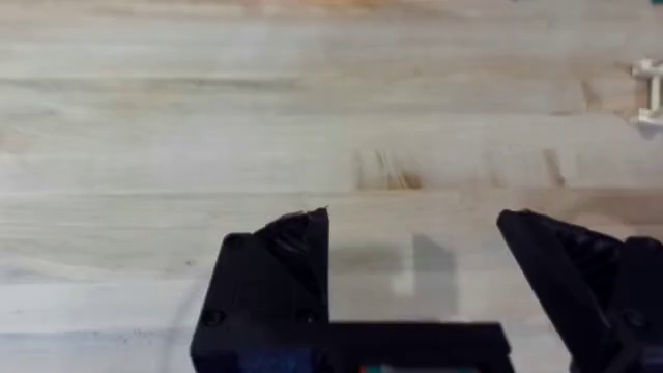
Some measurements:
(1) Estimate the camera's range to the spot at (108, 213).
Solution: 0.397 m
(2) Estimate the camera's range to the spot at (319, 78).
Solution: 0.448 m
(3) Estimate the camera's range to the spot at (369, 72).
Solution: 0.453 m
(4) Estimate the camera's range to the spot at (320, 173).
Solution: 0.419 m
